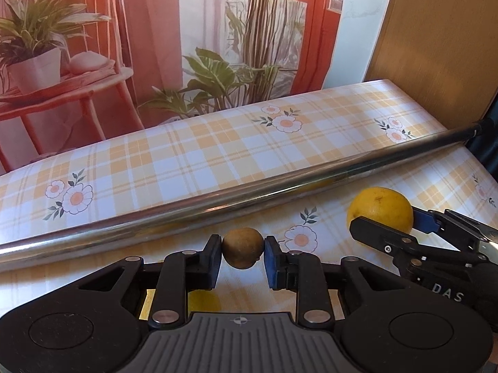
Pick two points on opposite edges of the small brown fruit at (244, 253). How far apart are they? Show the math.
Physical size ≈ 2.3 cm
Edges: (239, 228), (247, 268)
Apparent size = √((247 - 239)² + (268 - 228)²) = 41 px
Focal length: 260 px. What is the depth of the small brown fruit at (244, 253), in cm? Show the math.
Depth = focal length × physical size / apparent size = 260 × 2.3 / 41 = 14.6 cm
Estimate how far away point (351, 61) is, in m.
0.740
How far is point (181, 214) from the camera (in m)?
0.204
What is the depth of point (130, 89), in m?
0.524
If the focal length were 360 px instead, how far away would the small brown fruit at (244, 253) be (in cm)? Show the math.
Depth = focal length × physical size / apparent size = 360 × 2.3 / 41 = 20.2 cm
